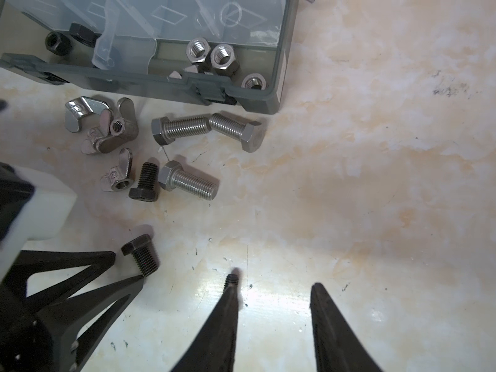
Measuring how far the black hex nut at pixel (x=57, y=43) is from the black bolt at pixel (x=144, y=192), with the tape's end hooked on the black bolt at pixel (x=144, y=192), which way does the tape run across the photo: left or right?
[A] left [B] right
A
If a divider were set up midway between the black hex nut at pixel (x=57, y=43) and the black bolt at pixel (x=144, y=192), which compartment would the black bolt at pixel (x=144, y=192) end up in, from the camera's view: right or left?
[A] left [B] right
B
Reading the photo as a north-up map, which of the black bolt at pixel (x=144, y=192) or the black hex nut at pixel (x=57, y=43) would you reach first when walking in from its southern edge?
[A] the black hex nut [B] the black bolt
B
